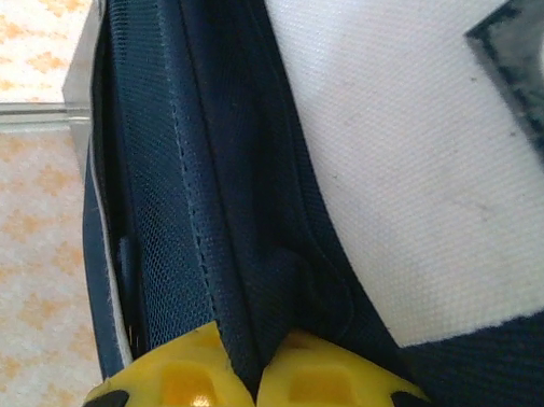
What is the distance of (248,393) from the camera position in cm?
6.5

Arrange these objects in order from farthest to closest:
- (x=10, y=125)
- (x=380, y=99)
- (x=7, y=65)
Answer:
1. (x=10, y=125)
2. (x=7, y=65)
3. (x=380, y=99)

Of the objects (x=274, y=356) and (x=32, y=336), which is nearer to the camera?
(x=274, y=356)

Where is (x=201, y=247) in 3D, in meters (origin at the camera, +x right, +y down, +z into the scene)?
(-0.013, 0.008, 0.077)

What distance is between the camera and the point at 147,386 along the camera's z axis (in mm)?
66

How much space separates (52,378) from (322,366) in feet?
2.366

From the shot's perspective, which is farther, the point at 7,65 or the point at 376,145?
the point at 7,65

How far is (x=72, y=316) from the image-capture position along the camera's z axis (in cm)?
69.3

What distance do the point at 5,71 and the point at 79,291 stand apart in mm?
369

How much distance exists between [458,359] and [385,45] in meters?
0.054

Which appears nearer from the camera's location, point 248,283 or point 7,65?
point 248,283

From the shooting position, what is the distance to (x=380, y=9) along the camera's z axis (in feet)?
0.232

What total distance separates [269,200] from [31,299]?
70.8 centimetres

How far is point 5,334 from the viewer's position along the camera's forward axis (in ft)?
2.078

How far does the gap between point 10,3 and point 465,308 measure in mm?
600

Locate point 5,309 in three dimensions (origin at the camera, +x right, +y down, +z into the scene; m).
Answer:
(-0.413, 0.165, 0.642)

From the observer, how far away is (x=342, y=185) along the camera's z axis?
0.083 meters

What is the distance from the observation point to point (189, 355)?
75mm

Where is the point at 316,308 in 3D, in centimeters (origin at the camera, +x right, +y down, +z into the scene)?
(0.9, 2.1, 8.7)

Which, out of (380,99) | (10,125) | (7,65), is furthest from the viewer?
(10,125)

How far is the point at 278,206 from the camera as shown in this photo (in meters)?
0.092

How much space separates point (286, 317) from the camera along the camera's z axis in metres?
0.080

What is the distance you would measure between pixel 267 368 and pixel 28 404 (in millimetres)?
718
